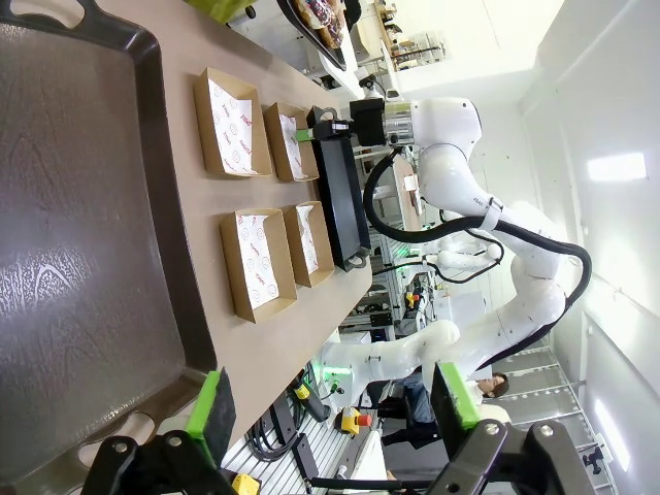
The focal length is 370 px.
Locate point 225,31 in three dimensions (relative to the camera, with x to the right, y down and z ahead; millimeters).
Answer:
(-169, -358, 517)

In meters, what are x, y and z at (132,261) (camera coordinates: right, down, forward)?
(-0.182, 0.008, 0.313)

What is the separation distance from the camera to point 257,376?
1.576ft

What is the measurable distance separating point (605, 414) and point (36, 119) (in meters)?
4.476

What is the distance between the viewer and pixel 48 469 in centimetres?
18.2

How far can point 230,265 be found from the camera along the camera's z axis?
1.511 feet

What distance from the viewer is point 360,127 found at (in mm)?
661

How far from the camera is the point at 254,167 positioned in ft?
1.842

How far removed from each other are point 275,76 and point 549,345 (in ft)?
17.599

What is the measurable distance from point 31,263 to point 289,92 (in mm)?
630

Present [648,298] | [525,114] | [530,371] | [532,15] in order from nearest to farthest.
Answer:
[648,298]
[532,15]
[525,114]
[530,371]

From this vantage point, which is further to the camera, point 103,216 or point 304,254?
point 304,254

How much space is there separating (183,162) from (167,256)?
0.121 m

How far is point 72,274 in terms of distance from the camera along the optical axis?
248 millimetres

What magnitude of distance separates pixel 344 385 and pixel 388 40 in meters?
3.806

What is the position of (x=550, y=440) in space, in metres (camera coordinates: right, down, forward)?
(0.056, 0.048, 0.074)

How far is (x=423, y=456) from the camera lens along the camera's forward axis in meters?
3.334

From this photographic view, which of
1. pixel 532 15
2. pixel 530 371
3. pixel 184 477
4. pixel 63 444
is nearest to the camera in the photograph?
pixel 184 477

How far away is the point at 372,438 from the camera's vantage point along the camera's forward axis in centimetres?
121.9

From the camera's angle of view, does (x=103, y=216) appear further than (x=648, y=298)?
No

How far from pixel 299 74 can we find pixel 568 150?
3658 mm

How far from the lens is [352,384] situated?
40.43 inches

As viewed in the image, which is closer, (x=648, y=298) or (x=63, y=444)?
(x=63, y=444)
